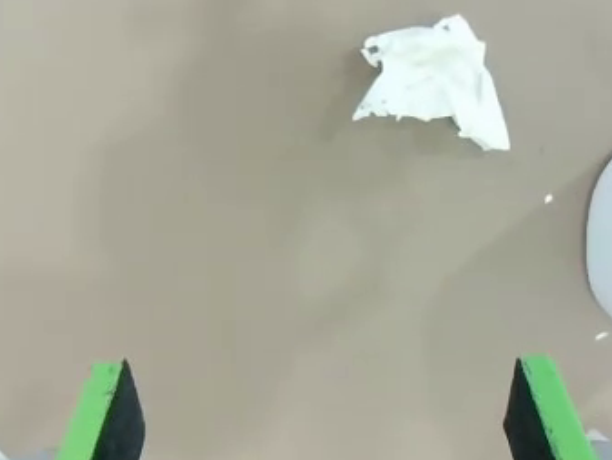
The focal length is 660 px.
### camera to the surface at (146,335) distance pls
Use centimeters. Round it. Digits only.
38

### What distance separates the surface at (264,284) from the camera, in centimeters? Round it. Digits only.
38

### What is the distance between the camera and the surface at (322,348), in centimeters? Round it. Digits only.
39

